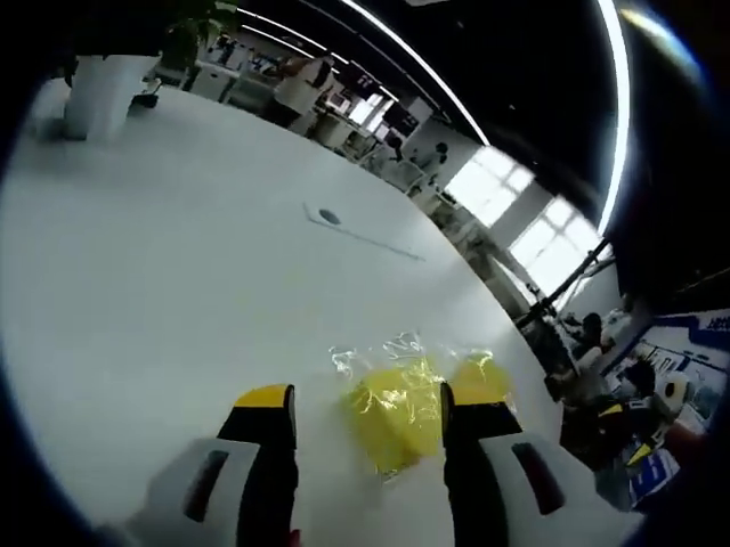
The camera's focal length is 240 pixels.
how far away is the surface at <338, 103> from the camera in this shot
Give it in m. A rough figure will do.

2.71

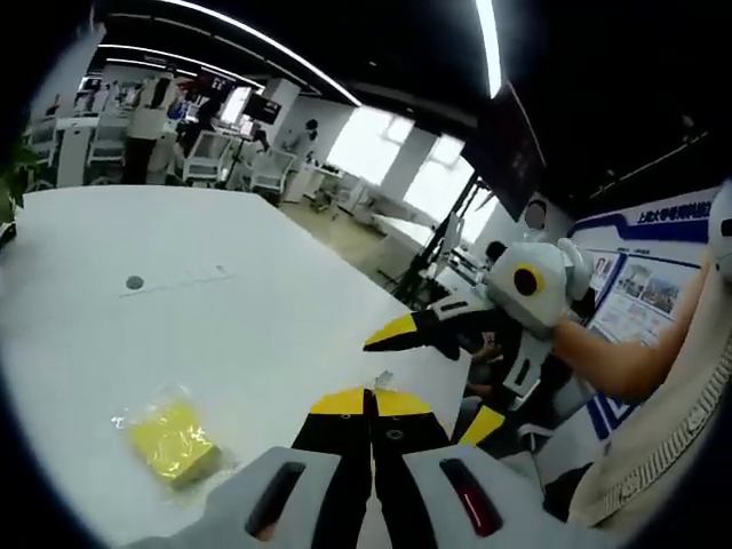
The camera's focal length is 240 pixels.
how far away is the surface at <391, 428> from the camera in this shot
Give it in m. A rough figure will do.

0.07

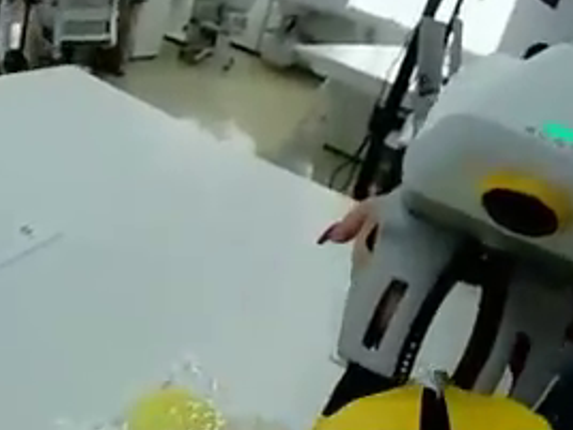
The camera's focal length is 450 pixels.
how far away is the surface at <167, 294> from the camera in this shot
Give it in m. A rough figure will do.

0.51

